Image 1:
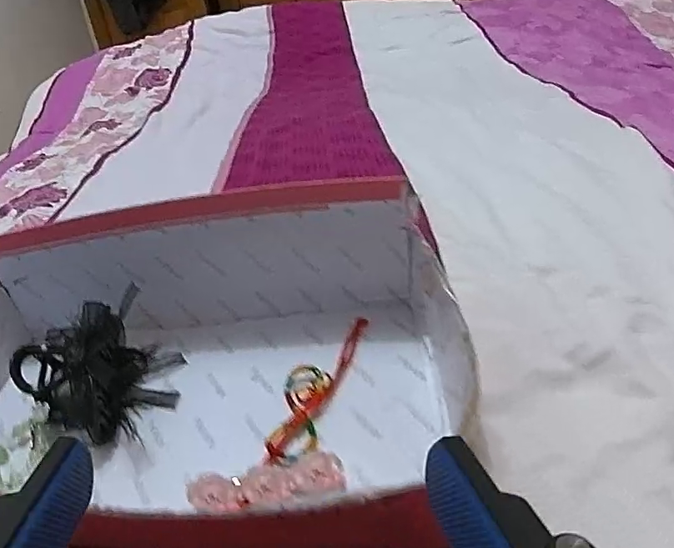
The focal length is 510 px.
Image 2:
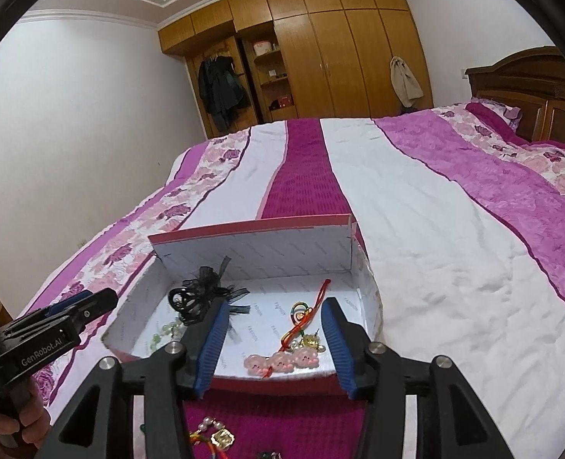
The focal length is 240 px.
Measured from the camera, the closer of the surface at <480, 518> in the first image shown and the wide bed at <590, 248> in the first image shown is the surface at <480, 518> in the first image shown.
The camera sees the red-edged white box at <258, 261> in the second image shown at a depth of 30 centimetres.
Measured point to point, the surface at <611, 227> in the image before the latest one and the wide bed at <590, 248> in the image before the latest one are 4 centimetres apart.
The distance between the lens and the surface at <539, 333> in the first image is 26 centimetres.
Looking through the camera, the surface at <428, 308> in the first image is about 27 centimetres away.
